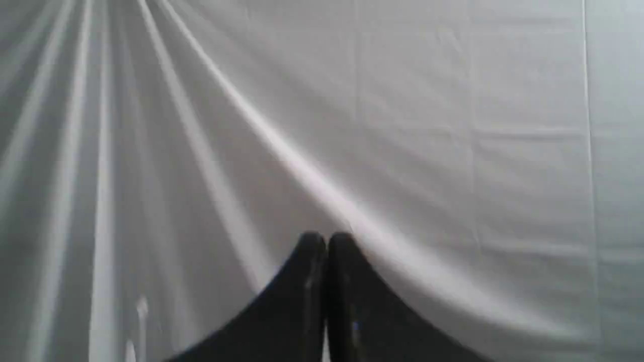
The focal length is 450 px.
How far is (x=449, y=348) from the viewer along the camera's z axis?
0.224 feet

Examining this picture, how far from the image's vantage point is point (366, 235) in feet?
3.89

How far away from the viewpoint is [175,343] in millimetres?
1206

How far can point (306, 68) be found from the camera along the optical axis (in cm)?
123.5

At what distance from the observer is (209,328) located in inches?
47.55

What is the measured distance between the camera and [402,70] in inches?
47.50
